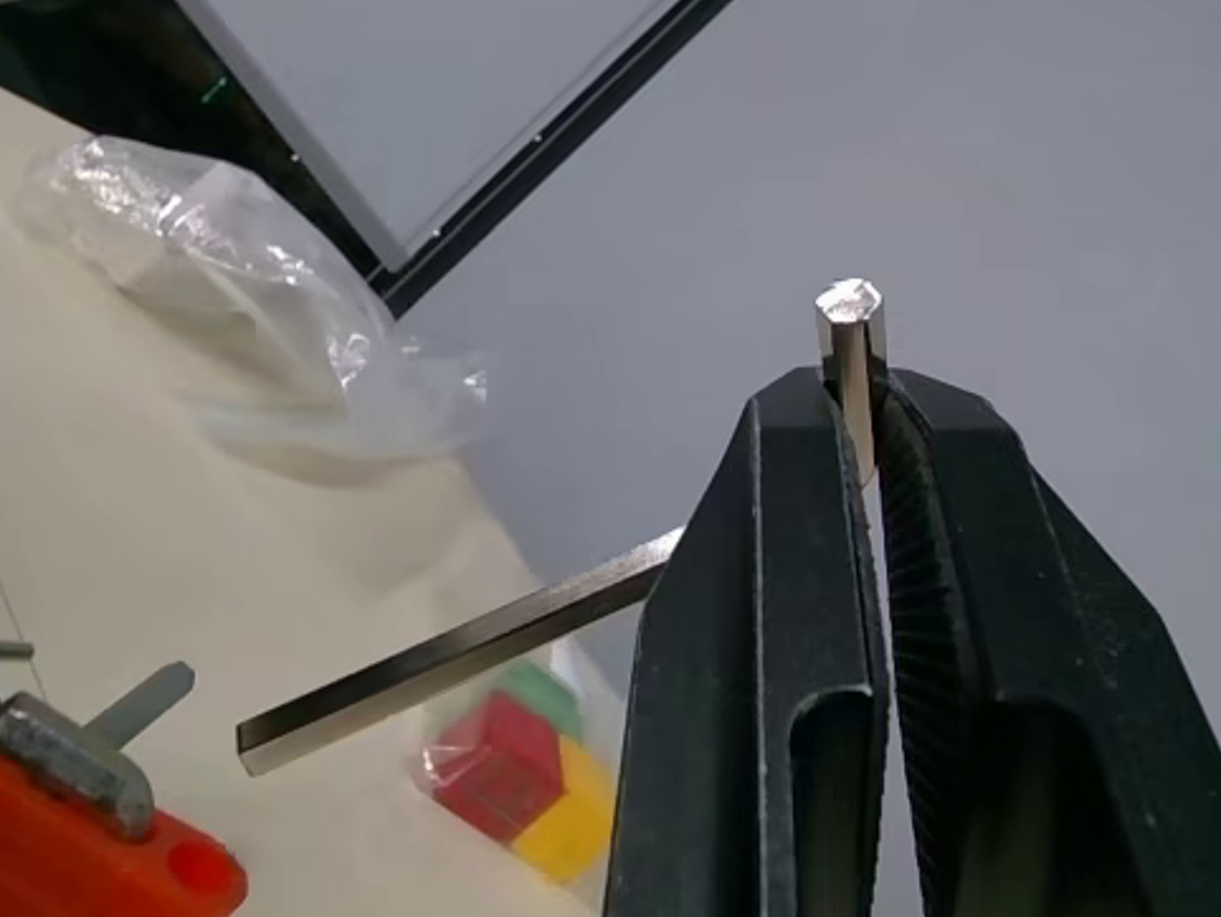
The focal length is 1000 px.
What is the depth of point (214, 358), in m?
0.50
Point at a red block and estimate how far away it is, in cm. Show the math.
Location: (495, 766)
Edge pixels: (453, 812), (547, 719)
Span in pixels = √((547 − 453)² + (812 − 719)²) = 132 px
Real span ≈ 5.1 cm
Depth = focal length × real span ÷ span in pixels = 1000 × 5.1 ÷ 132 = 38.6 cm
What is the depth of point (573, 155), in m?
0.83
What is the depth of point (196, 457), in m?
0.44
